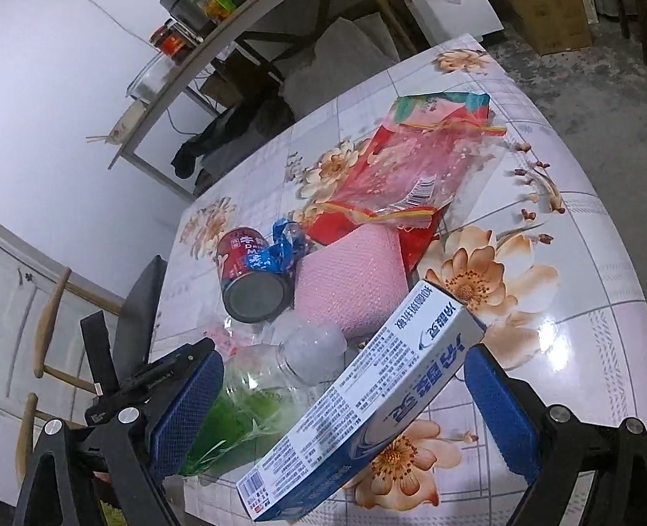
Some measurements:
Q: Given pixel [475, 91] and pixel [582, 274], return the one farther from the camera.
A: Pixel [475, 91]
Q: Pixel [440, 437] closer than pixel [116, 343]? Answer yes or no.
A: Yes
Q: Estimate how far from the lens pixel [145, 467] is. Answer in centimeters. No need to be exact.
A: ~5 centimetres
